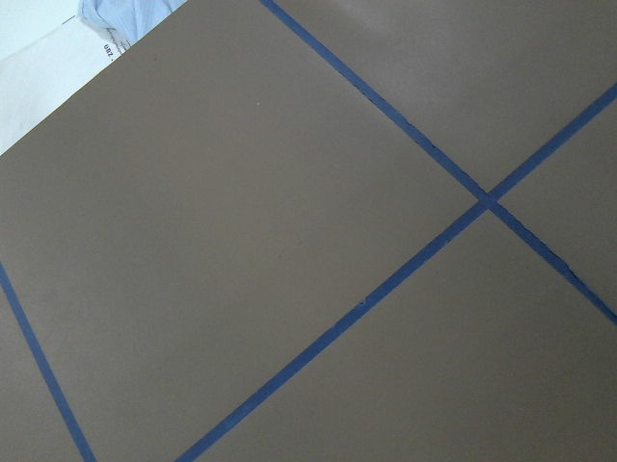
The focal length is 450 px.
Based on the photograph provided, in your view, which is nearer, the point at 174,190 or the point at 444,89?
the point at 444,89

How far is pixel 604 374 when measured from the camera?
1.056 ft

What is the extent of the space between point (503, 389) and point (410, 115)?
0.243 meters

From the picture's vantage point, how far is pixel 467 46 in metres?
0.418

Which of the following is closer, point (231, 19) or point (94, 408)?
point (94, 408)

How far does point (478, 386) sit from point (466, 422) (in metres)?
0.028

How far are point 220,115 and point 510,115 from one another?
0.275m

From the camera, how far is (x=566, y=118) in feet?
1.245

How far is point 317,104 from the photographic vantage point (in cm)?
43.6

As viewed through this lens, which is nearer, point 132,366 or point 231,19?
point 132,366

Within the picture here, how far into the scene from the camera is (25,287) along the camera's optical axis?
0.450 metres

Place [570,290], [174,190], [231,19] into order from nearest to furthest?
[570,290], [174,190], [231,19]

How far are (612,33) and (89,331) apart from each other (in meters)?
0.546

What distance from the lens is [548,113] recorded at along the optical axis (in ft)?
1.260

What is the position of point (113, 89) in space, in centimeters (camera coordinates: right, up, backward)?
(-21.7, 16.0, -49.8)

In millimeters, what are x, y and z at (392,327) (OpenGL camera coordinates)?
(68, -76, -363)

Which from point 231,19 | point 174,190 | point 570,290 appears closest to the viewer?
point 570,290

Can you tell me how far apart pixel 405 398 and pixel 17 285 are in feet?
1.286

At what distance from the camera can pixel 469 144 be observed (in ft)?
1.284

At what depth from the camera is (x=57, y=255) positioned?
0.453 meters

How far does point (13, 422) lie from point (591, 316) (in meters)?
0.503

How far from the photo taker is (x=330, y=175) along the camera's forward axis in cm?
41.2

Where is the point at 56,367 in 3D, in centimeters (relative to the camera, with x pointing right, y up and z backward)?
(-23.6, -12.5, -41.8)
